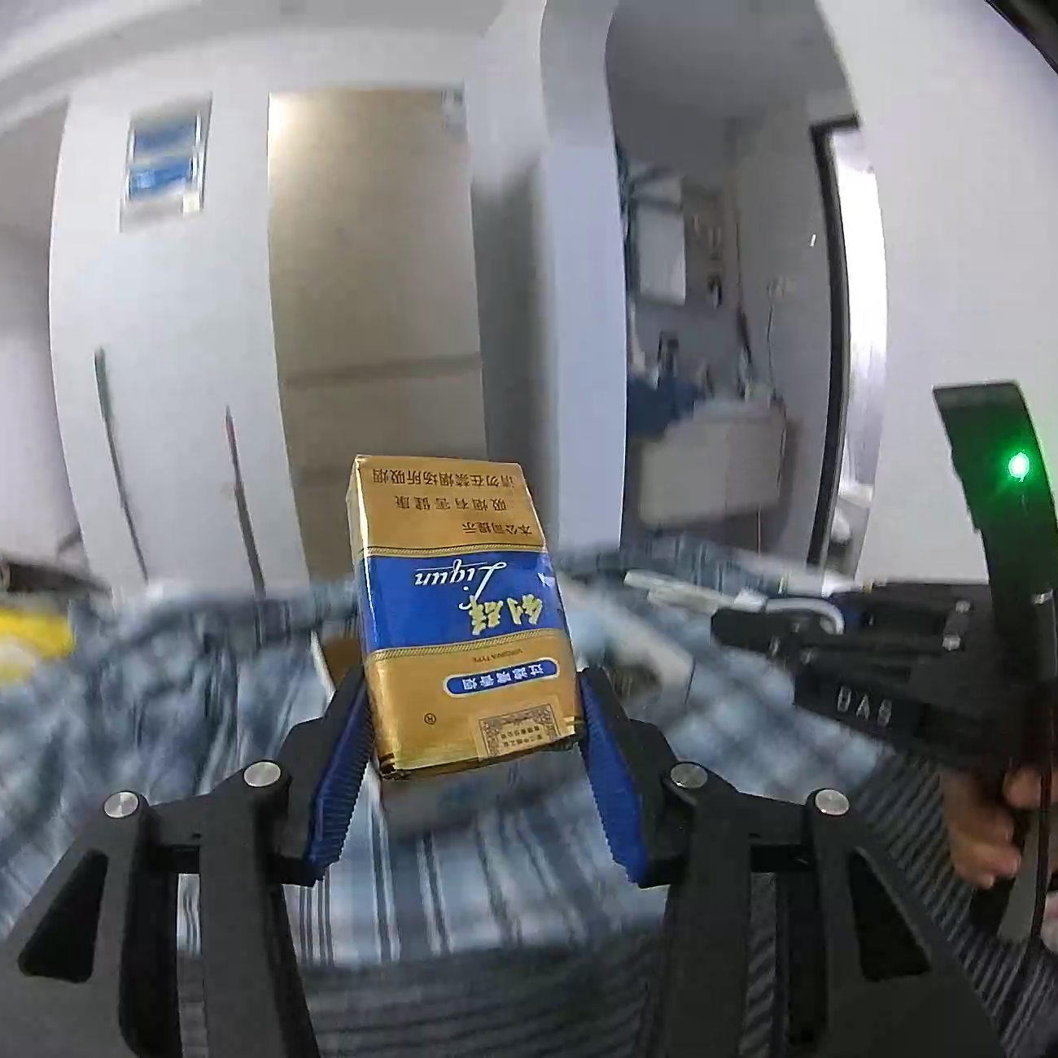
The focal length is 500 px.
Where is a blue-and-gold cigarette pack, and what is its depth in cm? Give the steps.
Position in the image: (464, 619)
Opposite edges: (360, 619), (559, 596)
Size in the image = sqrt((559 - 360)**2 + (619 - 596)**2) = 200 px
Real size ~ 5.0 cm
Distance from the camera = focal length * real size / size in the image = 500 * 5.0 / 200 = 12.5 cm
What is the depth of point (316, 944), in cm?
18.6
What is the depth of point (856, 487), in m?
2.154
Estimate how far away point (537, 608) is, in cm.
12.3
